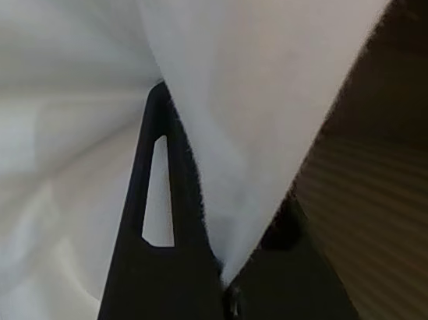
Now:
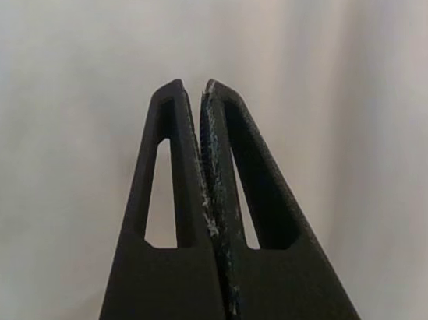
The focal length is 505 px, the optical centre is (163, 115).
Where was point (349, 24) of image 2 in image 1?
out of view
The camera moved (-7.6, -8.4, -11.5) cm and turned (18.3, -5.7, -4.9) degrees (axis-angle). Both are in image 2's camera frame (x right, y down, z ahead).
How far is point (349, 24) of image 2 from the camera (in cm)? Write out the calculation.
Same point in image 1: out of view, so can't triangulate
Depth ≈ 15.1 cm
